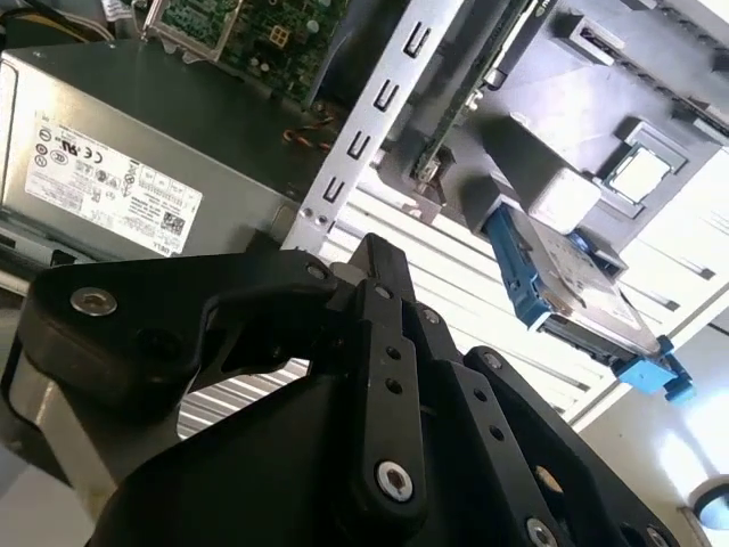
What distance separates the point at x=690, y=417 from the camera?
A. 413cm B. 663cm C. 257cm D. 160cm
=> D
What distance separates the point at x=83, y=288 from the camera?
A. 7cm B. 16cm C. 11cm
=> A
Seen from the camera, which is farther off, the ram located at x=469, y=96 or the point at x=209, y=60?
A. the point at x=209, y=60 B. the ram located at x=469, y=96
=> A
the camera and the point at x=260, y=308 more than 7cm apart?
A. Yes B. No
=> A
I'd like to know the distance between the ram located at x=469, y=96 and the point at x=83, y=288.
A. 13cm B. 24cm C. 44cm D. 82cm
=> B
Please report the distance between the lens and the point at x=541, y=529.
A. 10cm B. 17cm C. 28cm D. 6cm
=> D
Report the depth value at the point at x=198, y=474.
A. 12cm B. 6cm C. 8cm D. 4cm
=> B
Any idea how far the point at x=209, y=60 is from the point at x=260, y=308?
A. 15cm B. 26cm C. 47cm
=> B
